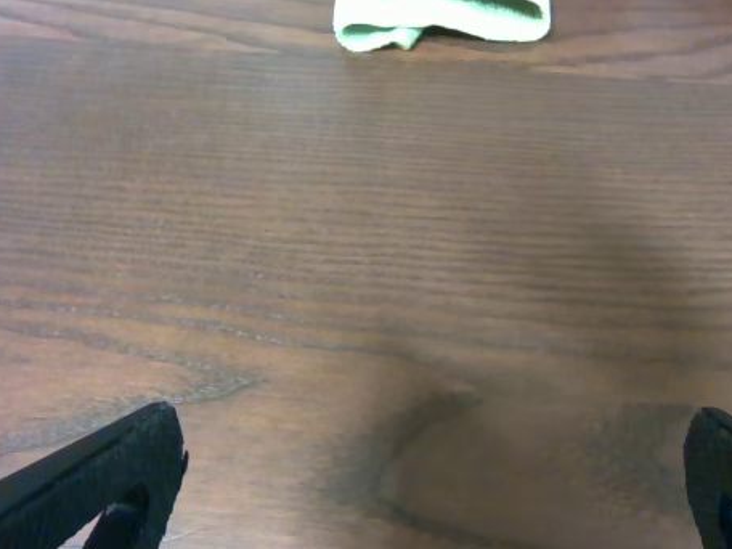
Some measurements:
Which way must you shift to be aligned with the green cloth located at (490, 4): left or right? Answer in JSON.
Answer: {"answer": "right"}
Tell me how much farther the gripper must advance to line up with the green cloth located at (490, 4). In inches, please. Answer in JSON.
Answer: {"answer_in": 9.6}
